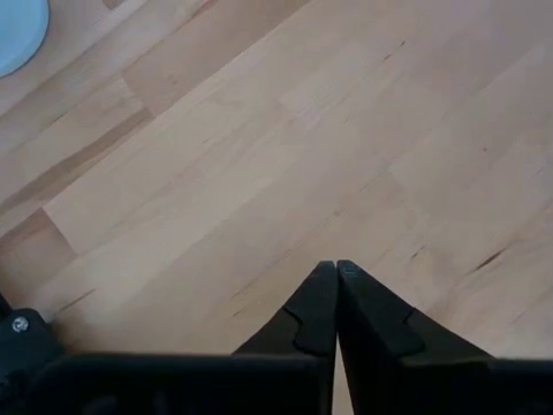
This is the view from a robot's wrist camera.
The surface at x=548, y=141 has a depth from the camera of 11 in.
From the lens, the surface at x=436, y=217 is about 10 in away.
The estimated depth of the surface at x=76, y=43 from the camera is 11 in.
